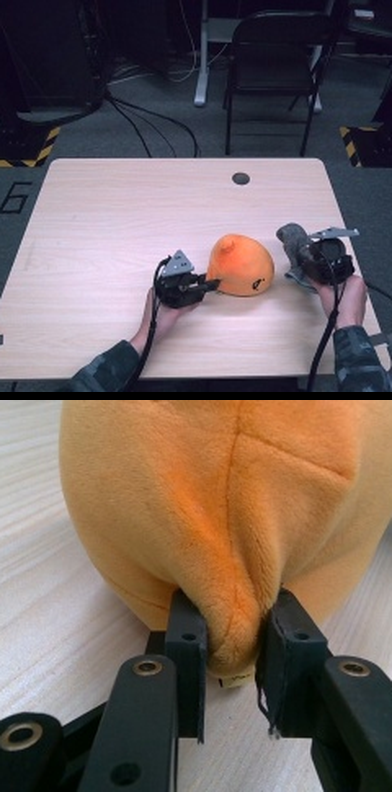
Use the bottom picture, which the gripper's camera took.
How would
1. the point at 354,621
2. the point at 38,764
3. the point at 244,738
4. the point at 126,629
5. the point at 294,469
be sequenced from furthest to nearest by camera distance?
the point at 354,621 → the point at 126,629 → the point at 244,738 → the point at 294,469 → the point at 38,764

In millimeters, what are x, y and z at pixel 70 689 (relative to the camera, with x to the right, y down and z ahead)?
(-44, 33, 125)

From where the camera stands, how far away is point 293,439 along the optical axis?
0.234 feet

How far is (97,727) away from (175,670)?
1.8cm

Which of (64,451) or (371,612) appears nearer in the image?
(64,451)

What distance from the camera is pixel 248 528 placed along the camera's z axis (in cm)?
7.7

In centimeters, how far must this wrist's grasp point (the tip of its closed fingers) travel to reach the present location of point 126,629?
5.3

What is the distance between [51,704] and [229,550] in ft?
0.273

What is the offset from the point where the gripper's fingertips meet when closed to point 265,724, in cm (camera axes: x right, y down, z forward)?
(1.5, 4.0, 1.8)

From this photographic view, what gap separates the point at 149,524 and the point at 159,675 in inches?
1.32

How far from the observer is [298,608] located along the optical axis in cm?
8.6

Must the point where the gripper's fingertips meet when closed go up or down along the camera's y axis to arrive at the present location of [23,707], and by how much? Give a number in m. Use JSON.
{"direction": "down", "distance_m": 0.030}

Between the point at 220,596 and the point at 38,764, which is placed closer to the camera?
the point at 38,764

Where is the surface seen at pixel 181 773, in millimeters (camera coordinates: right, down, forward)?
(-4, 57, 114)

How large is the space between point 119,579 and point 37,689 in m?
0.055

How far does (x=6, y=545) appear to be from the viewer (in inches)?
6.50

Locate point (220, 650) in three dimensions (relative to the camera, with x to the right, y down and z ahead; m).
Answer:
(0.006, 0.014, 0.088)

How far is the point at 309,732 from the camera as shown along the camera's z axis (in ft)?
0.255

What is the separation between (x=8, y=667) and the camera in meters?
0.126

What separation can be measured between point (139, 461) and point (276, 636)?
4.7cm

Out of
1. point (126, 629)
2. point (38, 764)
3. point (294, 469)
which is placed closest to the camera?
point (38, 764)

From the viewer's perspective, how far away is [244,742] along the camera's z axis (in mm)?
125

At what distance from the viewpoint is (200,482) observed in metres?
0.076

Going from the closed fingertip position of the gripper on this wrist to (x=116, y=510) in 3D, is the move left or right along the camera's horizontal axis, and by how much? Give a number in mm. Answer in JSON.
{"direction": "left", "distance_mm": 29}

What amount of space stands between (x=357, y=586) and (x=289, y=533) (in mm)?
142

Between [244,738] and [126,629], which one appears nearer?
[244,738]

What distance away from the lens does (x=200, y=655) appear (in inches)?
2.94
